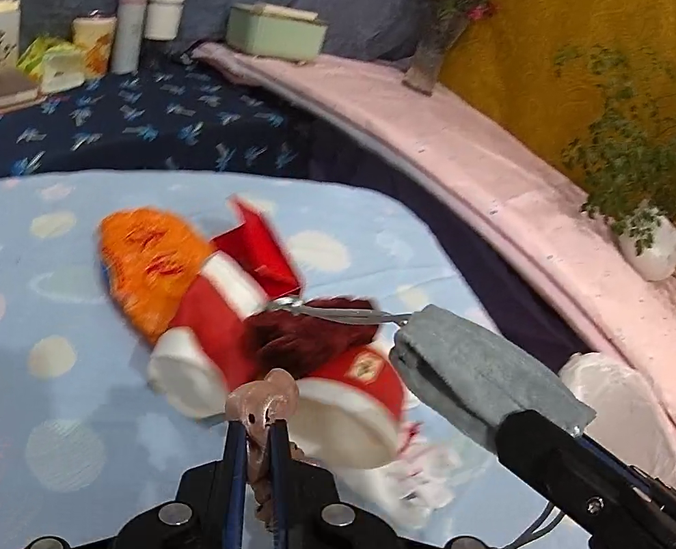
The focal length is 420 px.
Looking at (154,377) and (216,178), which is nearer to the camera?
(154,377)

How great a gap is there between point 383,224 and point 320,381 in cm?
29.9

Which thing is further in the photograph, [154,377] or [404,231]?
[404,231]

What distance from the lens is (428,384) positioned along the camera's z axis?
128 mm

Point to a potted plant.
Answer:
(659, 235)

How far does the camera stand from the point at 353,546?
65 millimetres

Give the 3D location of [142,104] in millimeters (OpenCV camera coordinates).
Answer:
(-325, -310, 638)

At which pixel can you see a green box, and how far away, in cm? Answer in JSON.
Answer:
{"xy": [276, 33], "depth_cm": 79.2}

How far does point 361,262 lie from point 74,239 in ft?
0.89

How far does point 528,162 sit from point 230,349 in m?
0.98

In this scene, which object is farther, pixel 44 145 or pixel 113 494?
pixel 44 145

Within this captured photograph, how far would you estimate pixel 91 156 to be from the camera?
1.584ft

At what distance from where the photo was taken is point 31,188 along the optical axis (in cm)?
34.5

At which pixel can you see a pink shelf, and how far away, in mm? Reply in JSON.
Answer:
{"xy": [495, 153], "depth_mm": 872}

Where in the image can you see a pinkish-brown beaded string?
[266,401]

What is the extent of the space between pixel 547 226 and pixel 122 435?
0.67 meters

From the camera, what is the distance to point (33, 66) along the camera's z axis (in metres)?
0.56

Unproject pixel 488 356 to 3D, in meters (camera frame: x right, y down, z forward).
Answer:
(0.051, 0.026, 0.133)

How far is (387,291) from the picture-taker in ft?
1.31

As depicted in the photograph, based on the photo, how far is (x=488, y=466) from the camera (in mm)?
287

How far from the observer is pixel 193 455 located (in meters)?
0.22

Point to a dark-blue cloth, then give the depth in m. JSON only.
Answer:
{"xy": [153, 119], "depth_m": 0.602}

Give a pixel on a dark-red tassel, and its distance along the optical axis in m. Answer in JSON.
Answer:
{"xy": [304, 334], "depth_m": 0.240}
